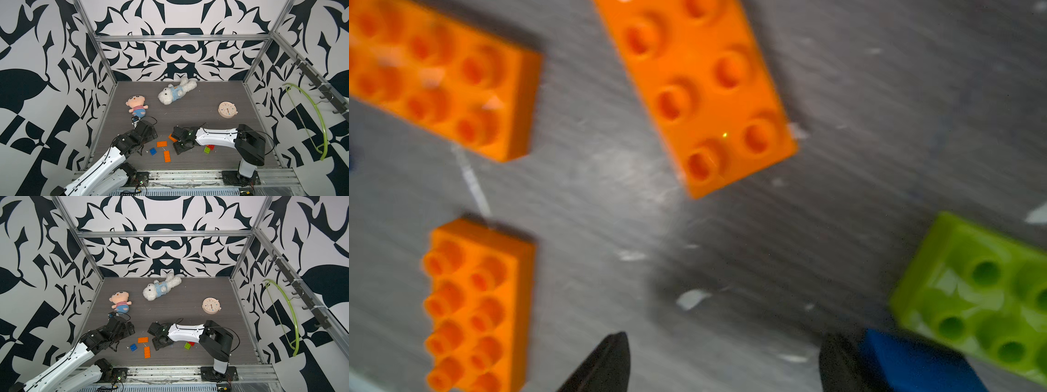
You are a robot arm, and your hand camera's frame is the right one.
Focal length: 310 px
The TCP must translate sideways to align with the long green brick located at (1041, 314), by 8 cm right.
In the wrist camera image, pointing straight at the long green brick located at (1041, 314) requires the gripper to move up.
